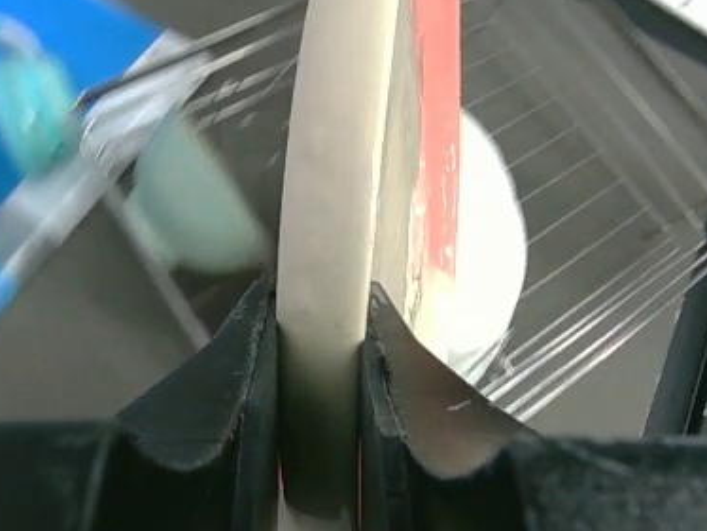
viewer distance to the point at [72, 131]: 49.0 centimeters
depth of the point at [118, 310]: 51.4 centimeters
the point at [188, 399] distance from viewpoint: 8.7 centimeters
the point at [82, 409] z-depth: 48.7 centimeters
